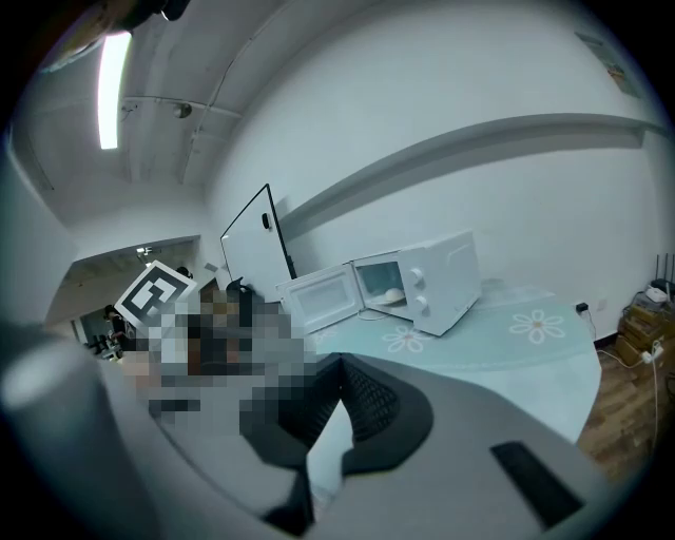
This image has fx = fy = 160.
Tell me if the point at (410, 309) is farther away than the point at (319, 201).
Options: Yes | No

No

Tell me which of the point at (370, 148) and the point at (300, 185) is more distant from the lens.
Options: the point at (300, 185) | the point at (370, 148)

the point at (300, 185)

depth from camera for the point at (358, 133)
Options: 1.17 meters | 1.77 meters | 0.77 meters

0.77 meters

What distance is the point at (460, 153) from the camera at?
Options: 0.35 meters | 0.64 meters

0.64 meters

How far is the point at (208, 189) from me, looking through this camera?
Options: 2.17 meters | 1.07 meters

2.17 meters

How far do you reckon the point at (300, 185) is from the point at (319, 201)?
Options: 0.19 meters | 0.06 meters | 0.11 meters

0.19 meters

